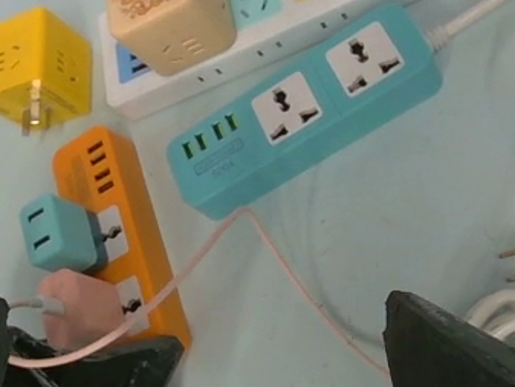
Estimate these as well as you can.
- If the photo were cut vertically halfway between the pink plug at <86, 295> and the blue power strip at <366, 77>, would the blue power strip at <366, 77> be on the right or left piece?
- Right.
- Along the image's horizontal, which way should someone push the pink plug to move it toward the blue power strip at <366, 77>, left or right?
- Right.
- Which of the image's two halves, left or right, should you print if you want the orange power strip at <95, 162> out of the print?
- Right.
